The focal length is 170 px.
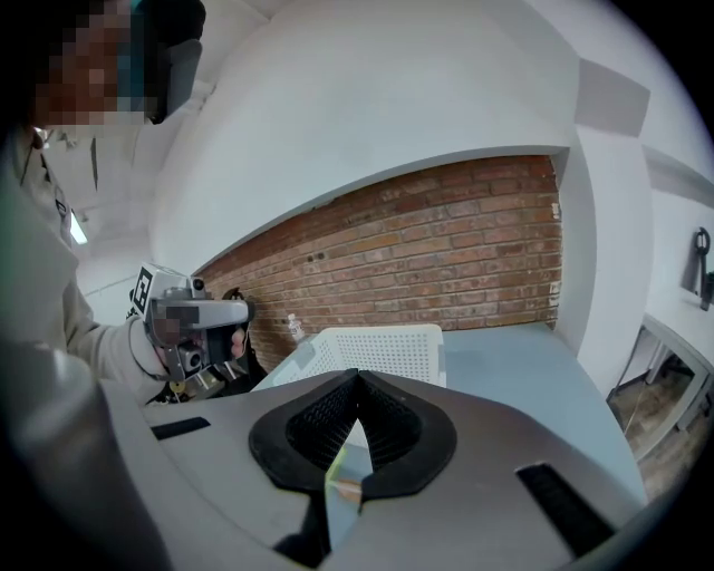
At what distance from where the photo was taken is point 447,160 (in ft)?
1.41

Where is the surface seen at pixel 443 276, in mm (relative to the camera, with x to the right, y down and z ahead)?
(356, -53, 640)

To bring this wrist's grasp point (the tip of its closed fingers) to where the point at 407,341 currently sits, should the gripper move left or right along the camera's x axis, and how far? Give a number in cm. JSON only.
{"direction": "right", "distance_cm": 14.9}

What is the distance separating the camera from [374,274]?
75.5cm

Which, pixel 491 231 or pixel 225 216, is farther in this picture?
pixel 225 216

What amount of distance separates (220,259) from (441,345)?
1701mm

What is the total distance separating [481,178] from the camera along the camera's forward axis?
46.7 cm

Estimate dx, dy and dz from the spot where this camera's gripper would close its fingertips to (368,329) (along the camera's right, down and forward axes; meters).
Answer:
(0.043, 0.066, 0.374)

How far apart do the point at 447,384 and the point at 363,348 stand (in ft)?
0.95

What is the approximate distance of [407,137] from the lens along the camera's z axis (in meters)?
0.41

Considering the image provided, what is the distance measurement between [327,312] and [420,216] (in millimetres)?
674

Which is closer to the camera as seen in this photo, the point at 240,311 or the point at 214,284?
the point at 240,311

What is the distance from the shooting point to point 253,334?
1361 millimetres

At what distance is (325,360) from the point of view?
0.50 metres

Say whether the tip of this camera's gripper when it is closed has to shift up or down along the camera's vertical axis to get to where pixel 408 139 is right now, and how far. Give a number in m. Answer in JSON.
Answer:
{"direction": "up", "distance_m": 0.521}

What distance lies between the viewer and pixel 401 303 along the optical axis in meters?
0.75

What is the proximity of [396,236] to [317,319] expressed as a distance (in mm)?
647

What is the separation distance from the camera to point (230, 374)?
5.773ft

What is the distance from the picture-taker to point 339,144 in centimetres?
48.8

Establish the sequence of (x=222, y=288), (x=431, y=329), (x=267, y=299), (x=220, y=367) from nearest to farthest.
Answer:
(x=431, y=329)
(x=267, y=299)
(x=222, y=288)
(x=220, y=367)

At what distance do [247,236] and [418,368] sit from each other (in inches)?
40.85

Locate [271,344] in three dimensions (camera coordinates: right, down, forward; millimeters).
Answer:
(-712, 464, 1285)

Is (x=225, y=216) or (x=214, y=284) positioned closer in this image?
(x=225, y=216)

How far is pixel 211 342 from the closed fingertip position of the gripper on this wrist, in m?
0.20

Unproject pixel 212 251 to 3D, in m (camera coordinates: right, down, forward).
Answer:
(-1.063, -0.277, 1.001)

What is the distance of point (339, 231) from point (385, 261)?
0.25m

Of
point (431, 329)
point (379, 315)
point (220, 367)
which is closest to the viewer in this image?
point (431, 329)
